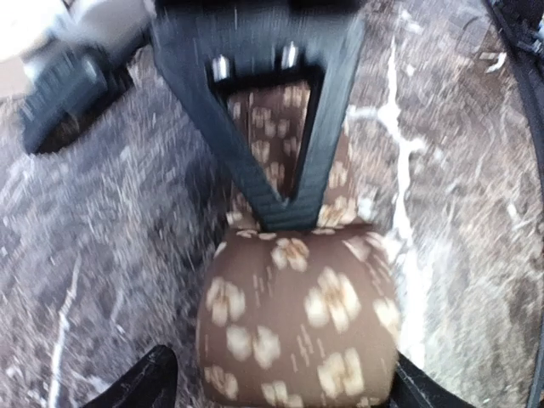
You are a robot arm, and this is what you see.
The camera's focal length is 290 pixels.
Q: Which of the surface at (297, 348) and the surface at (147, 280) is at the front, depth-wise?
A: the surface at (297, 348)
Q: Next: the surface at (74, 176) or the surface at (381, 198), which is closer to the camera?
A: the surface at (381, 198)
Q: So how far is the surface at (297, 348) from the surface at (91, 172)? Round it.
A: 16 centimeters
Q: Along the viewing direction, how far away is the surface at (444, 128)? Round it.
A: 15 centimeters
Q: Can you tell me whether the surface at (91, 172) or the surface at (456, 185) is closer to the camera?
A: the surface at (456, 185)
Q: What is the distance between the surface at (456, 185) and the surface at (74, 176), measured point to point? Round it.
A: 23 centimeters
